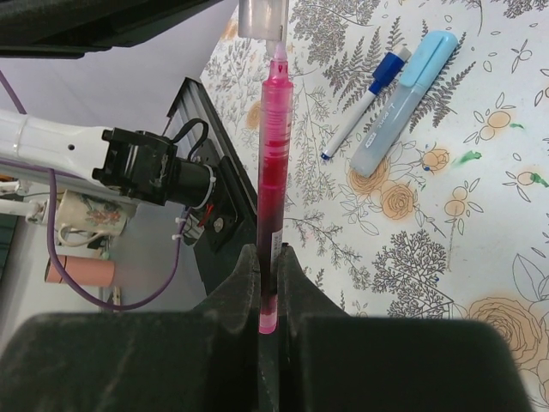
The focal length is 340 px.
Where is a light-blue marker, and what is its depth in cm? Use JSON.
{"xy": [437, 46], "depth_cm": 23.8}
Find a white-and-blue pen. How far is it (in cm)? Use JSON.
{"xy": [383, 75], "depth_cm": 27.5}
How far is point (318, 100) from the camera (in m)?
0.350
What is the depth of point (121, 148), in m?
0.389
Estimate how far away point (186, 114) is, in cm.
65.7
